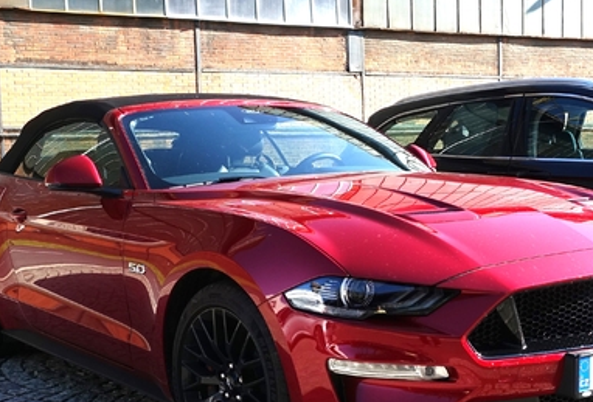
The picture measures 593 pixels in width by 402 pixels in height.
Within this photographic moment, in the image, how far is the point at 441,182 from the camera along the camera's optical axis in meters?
4.39

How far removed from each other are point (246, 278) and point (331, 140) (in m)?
1.66

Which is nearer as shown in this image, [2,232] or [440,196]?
[440,196]

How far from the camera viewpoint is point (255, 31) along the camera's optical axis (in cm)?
2155

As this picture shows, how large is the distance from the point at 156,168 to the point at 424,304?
5.82 ft

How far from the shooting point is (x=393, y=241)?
130 inches

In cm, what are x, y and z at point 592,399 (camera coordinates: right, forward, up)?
(107, 330, -72)

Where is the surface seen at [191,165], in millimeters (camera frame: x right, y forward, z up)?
(-488, 4466, 165)

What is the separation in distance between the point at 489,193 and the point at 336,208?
0.79m

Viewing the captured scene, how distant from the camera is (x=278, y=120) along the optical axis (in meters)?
4.94

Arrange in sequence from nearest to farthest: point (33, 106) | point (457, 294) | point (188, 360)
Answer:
point (457, 294)
point (188, 360)
point (33, 106)

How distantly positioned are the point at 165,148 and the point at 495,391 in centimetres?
219

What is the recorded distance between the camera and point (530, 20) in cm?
2492

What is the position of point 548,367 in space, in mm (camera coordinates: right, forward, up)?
(851, 3106, -561)

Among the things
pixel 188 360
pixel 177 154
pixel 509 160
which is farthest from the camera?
pixel 509 160

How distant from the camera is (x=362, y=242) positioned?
330 cm

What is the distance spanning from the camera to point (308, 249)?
3320 mm

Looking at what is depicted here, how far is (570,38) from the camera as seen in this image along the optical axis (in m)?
25.6

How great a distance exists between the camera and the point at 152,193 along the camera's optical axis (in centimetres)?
423

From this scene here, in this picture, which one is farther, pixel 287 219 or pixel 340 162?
pixel 340 162

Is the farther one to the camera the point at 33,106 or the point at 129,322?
the point at 33,106

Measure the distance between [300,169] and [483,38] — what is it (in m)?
20.7

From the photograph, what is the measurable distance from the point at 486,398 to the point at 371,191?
1.24 m
